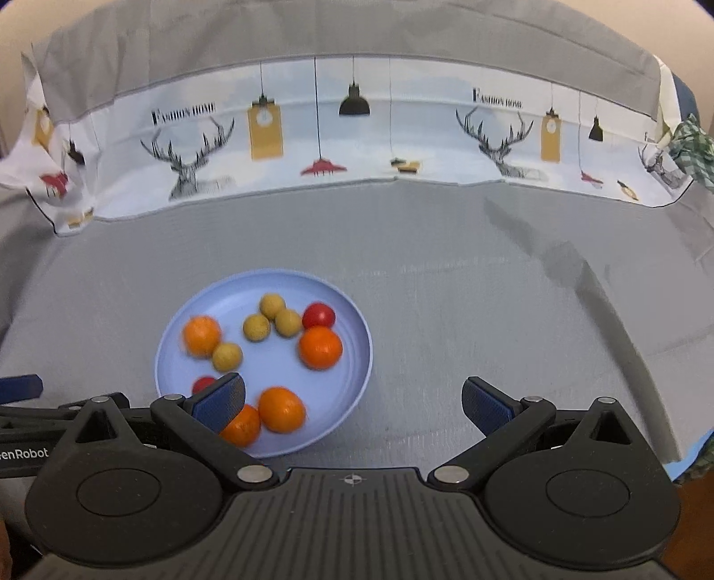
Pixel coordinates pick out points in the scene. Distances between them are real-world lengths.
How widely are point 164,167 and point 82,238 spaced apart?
214mm

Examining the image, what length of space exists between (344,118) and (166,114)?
335mm

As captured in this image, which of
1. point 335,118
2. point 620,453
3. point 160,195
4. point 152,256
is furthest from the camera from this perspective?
point 335,118

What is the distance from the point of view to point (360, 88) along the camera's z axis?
515mm

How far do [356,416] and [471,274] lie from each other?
21.9 cm

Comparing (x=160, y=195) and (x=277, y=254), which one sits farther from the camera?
(x=160, y=195)

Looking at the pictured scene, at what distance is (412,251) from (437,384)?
0.589 feet

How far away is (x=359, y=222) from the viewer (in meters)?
0.44

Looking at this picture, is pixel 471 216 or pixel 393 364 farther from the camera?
pixel 471 216

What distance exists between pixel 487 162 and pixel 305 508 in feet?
2.23

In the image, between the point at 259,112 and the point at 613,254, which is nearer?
the point at 613,254

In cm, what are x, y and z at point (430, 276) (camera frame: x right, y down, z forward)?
(8.7, -2.6, 37.3)

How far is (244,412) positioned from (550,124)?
30.99 inches

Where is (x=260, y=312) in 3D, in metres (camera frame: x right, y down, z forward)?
(-0.094, 0.013, 0.328)

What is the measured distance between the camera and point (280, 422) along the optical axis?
22.9 cm

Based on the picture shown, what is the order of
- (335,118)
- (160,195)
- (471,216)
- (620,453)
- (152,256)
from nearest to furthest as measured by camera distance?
(620,453), (152,256), (471,216), (160,195), (335,118)

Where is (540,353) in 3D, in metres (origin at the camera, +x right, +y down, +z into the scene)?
(0.192, 0.055, 0.302)

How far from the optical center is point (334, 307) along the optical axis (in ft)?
1.06

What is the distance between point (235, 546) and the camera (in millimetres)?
36

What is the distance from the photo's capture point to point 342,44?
462 millimetres

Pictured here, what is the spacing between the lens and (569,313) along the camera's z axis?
0.34 meters

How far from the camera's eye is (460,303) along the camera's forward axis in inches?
13.68

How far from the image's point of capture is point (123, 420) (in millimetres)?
66
